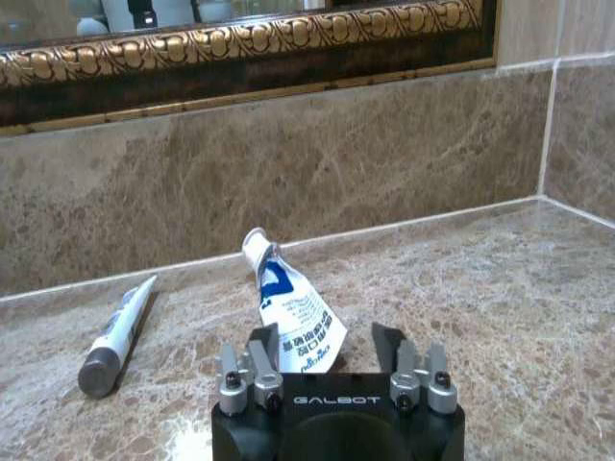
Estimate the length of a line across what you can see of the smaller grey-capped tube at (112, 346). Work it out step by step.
Actual size ≈ 9.5 cm
Endpoints: (89, 395), (144, 281)
Size in pixels = √((144 − 89)² + (395 − 281)²) = 127 px
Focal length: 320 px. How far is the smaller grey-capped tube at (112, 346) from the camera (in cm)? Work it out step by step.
Distance from the camera = focal length × actual size ÷ size in pixels = 320 × 9.5 ÷ 127 = 23.9 cm
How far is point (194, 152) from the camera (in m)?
0.328
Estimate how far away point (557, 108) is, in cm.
36.3
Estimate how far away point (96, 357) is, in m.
0.206
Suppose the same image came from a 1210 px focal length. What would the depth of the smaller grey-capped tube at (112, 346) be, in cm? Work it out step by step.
Distance from the camera = focal length × actual size ÷ size in pixels = 1210 × 9.5 ÷ 127 = 90.5 cm
